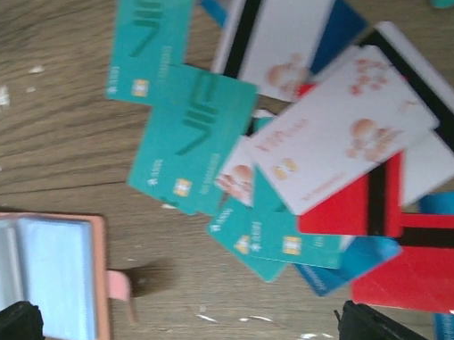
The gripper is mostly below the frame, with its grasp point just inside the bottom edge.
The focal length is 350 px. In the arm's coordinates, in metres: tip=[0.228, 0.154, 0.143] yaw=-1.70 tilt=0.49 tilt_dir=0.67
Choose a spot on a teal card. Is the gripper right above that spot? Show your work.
Teal card: at (152, 22)
Spot straight below the gripper: (266, 234)
Offset right in the picture ≈ -0.076 m
Offset up in the picture ≈ 0.135 m
Picture right, in the arm's axes = (cos(yaw), sin(yaw)) = (cos(-1.70), sin(-1.70)) = (-0.129, -0.992)
Picture up, in the arm's axes = (-sin(yaw), cos(yaw)) = (0.992, -0.129)
Move = offset right × picture right + offset up × picture up = -0.076 × (-0.129, -0.992) + 0.135 × (0.992, -0.129) = (0.144, 0.058) m
Goal = tip + move = (0.228, 0.154) + (0.144, 0.058) = (0.372, 0.212) m
Length of the move = √(0.144² + 0.058²) = 0.155 m
Lined up (within 0.02 m)? 0.155 ≥ 0.02, so no
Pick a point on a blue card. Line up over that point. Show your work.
Blue card: at (367, 252)
Spot straight below the gripper: (266, 234)
Offset right in the picture ≈ 0.057 m
Offset up in the picture ≈ -0.007 m
Picture right, in the arm's axes = (cos(yaw), sin(yaw)) = (cos(-1.70), sin(-1.70)) = (-0.129, -0.992)
Picture up, in the arm's axes = (-sin(yaw), cos(yaw)) = (0.992, -0.129)
Move = offset right × picture right + offset up × picture up = 0.057 × (-0.129, -0.992) + (-0.007) × (0.992, -0.129) = (-0.014, -0.056) m
Goal = tip + move = (0.228, 0.154) + (-0.014, -0.056) = (0.214, 0.098) m
Length of the move = √((-0.014)² + (-0.056)²) = 0.058 m
Lined up to begin with (within 0.02 m)? 0.058 ≥ 0.02, so no
